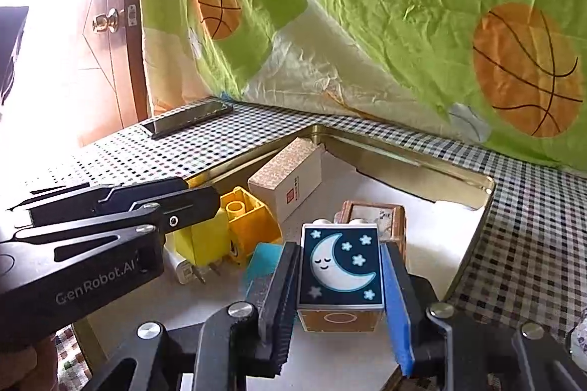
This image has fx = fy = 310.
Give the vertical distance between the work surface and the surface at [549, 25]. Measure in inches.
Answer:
7.6 inches
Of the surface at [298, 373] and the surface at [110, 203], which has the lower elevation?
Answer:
The surface at [298, 373]
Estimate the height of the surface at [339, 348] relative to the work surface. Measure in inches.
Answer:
0.0 inches
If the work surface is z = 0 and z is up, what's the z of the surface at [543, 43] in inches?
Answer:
6.6 inches
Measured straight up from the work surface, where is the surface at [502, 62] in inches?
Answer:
5.1 inches
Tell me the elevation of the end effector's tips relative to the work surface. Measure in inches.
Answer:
2.7 inches
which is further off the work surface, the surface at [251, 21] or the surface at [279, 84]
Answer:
The surface at [251, 21]
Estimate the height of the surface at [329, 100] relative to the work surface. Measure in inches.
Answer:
0.7 inches
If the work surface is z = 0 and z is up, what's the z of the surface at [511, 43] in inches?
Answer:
6.2 inches
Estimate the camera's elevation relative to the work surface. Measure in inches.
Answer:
6.5 inches
